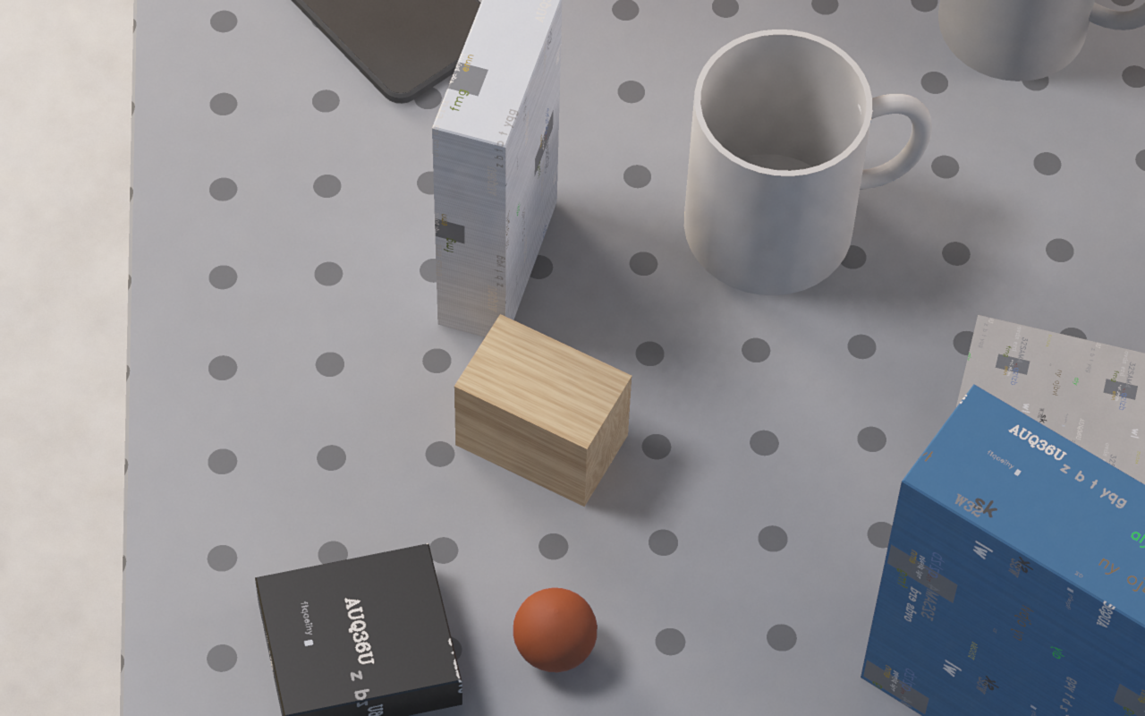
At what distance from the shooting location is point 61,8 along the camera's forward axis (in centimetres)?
293.8

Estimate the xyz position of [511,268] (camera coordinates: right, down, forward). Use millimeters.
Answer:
(-30, -43, 1674)

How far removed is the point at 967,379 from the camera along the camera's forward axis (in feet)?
5.571

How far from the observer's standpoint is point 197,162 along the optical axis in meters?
1.770

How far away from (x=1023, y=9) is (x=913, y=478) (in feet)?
1.247

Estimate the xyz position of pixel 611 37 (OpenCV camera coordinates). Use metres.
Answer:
(0.021, -0.169, 1.815)

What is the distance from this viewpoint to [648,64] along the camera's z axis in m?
1.807

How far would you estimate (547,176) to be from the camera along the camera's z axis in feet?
5.611

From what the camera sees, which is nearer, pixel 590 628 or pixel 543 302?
pixel 590 628

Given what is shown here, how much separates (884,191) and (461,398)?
0.268 m

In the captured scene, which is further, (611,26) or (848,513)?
(611,26)

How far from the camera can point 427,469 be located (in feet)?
5.513

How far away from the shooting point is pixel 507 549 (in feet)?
5.442

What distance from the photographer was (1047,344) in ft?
5.609

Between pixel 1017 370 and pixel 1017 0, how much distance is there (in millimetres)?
193

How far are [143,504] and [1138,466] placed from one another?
1.587 feet

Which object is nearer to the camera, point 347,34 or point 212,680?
point 212,680

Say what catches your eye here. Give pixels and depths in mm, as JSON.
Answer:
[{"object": "block", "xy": [542, 410], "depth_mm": 1632}]
